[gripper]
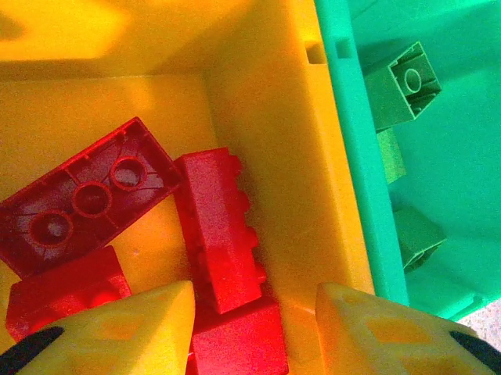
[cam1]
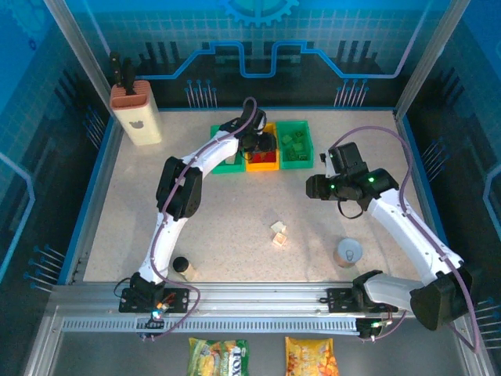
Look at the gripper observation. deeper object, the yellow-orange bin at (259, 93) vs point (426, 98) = point (426, 98)
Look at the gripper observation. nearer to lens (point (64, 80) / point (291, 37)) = point (291, 37)
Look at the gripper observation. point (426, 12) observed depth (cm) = 13.7
